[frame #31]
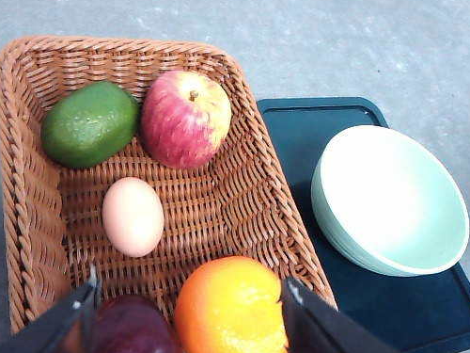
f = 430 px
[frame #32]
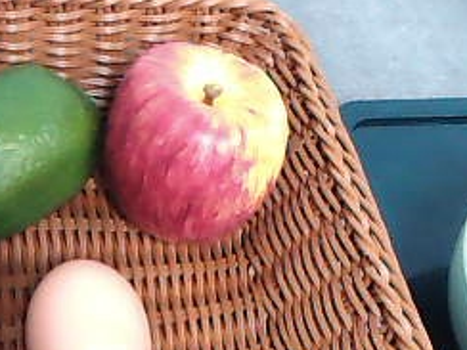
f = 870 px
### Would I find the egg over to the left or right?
left

